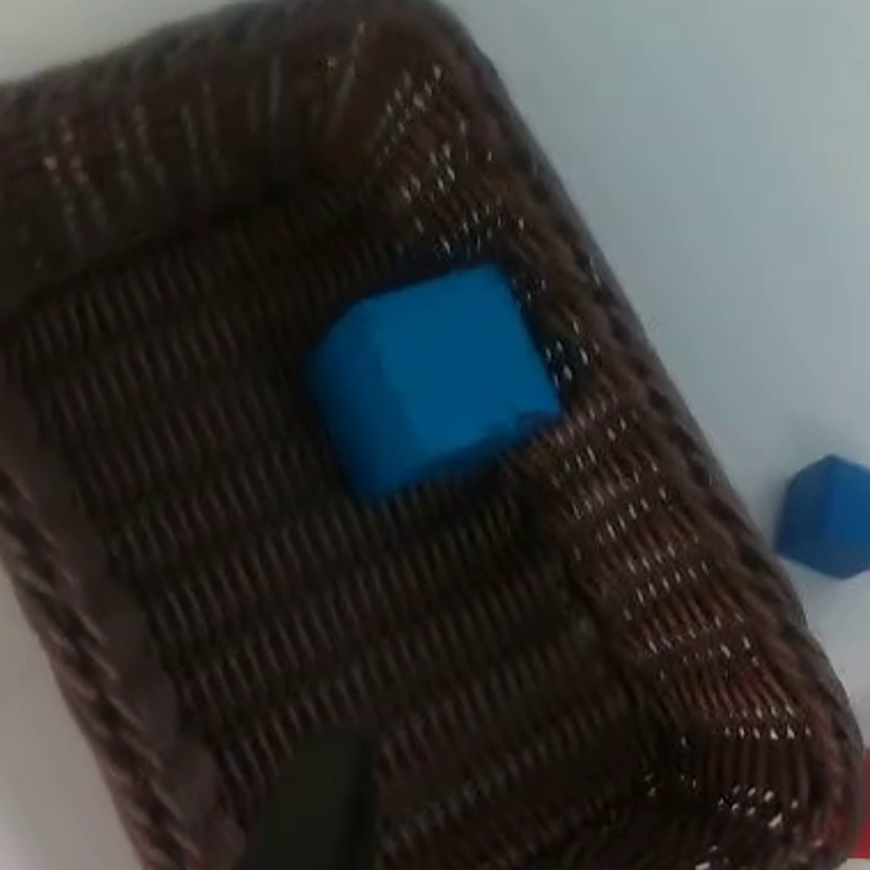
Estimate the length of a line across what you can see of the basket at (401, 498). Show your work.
True size: about 19.1 cm
Endpoints: (53, 672), (663, 368)
Size in the image = sqrt((663 - 53)^2 + (672 - 368)^2) = 682 px
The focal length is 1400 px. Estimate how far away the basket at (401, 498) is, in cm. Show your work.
Depth = focal length * true size / size in the image = 1400 * 19.1 / 682 = 39.2 cm
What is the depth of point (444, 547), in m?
0.442
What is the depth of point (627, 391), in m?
0.408
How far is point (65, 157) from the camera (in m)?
0.400
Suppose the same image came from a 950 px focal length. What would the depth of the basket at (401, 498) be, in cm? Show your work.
Depth = focal length * true size / size in the image = 950 * 19.1 / 682 = 26.6 cm
